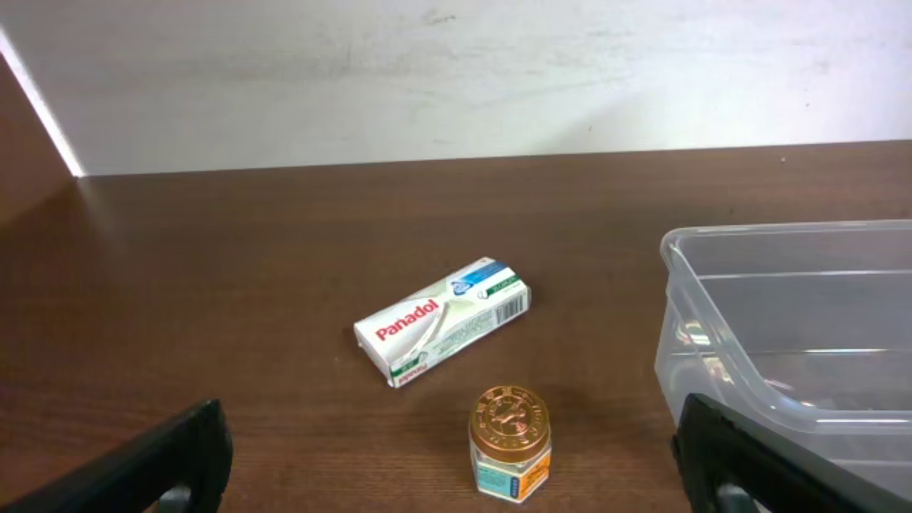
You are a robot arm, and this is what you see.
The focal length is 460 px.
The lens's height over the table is 9.7 inches.
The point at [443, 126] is 1.8 inches above the table.
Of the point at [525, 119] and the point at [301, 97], the point at [525, 119] is lower.
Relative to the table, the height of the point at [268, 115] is 2.8 inches.
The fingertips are 6.4 inches off the table.
